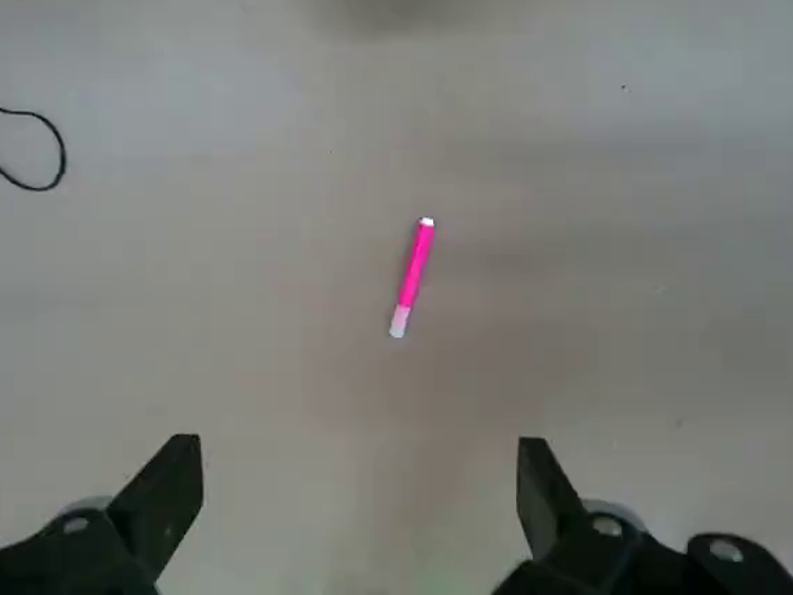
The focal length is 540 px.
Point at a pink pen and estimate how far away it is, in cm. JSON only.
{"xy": [410, 277], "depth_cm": 56.5}
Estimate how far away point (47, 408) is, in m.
0.598
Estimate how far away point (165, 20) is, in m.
0.500
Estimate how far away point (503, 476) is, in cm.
64.6
